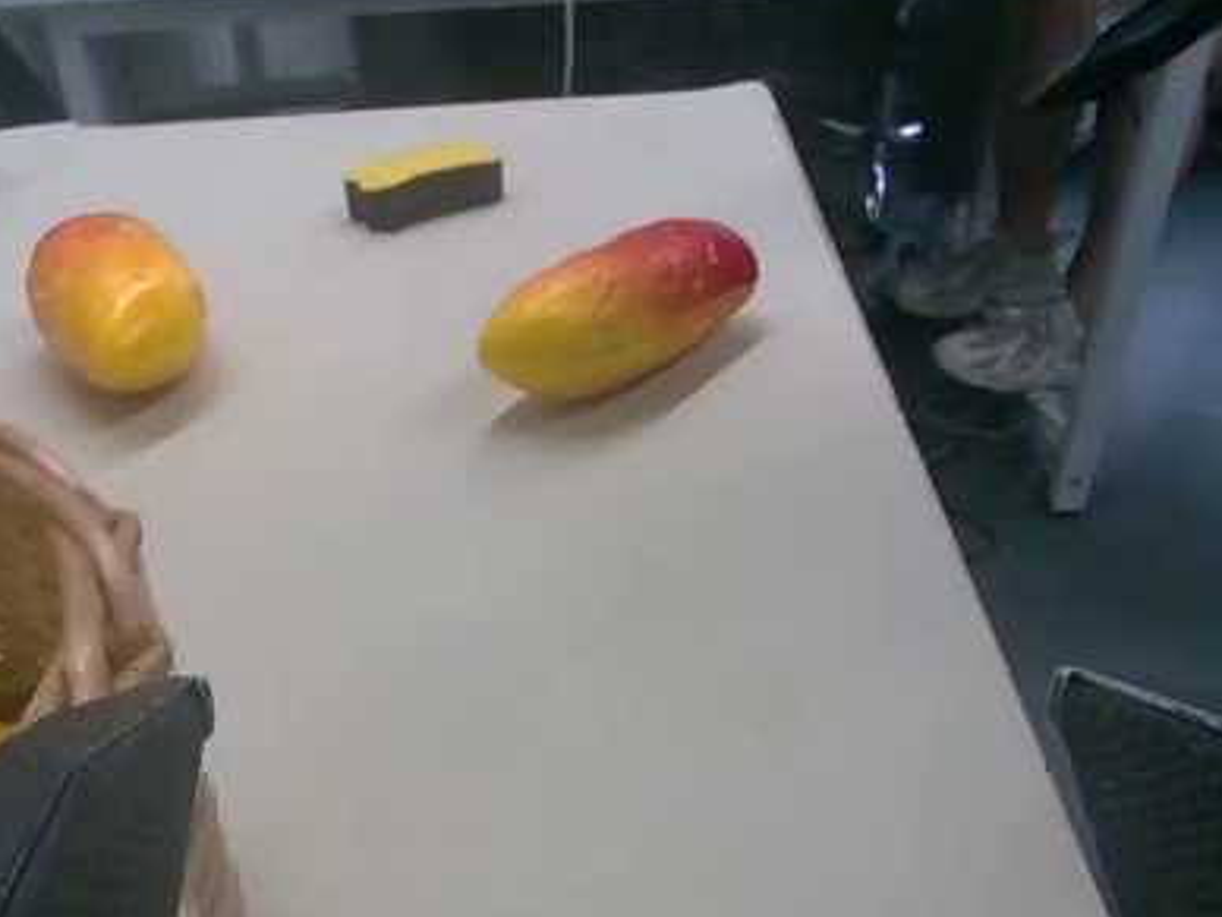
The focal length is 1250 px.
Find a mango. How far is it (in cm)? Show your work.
Location: (634, 304)
Edge pixels: (589, 251), (649, 372)
Size in pixels = sqrt((649 - 589)^2 + (372 - 251)^2) = 135 px
Physical size: about 4.5 cm
Distance = focal length * physical size / size in pixels = 1250 * 4.5 / 135 = 41.7 cm
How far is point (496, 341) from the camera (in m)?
0.401
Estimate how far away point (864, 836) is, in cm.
26.1
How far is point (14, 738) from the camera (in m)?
0.083
